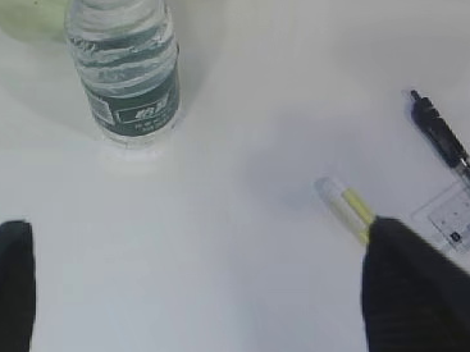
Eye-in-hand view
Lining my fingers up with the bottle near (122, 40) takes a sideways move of 1.4 inches left.
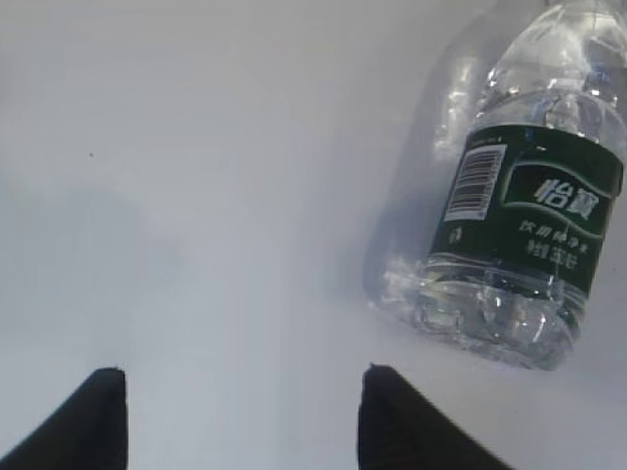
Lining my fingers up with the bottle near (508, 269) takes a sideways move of 3.8 inches right.
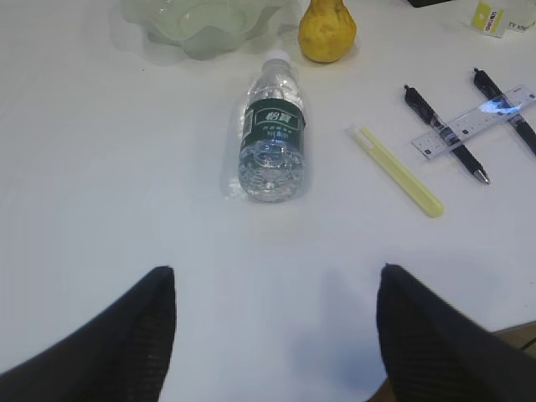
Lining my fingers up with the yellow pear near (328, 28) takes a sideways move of 2.5 inches right.
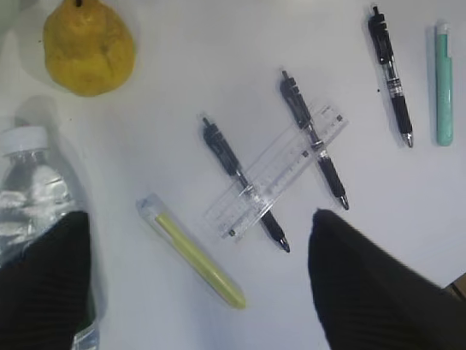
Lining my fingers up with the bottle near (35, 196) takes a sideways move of 4.5 inches left.
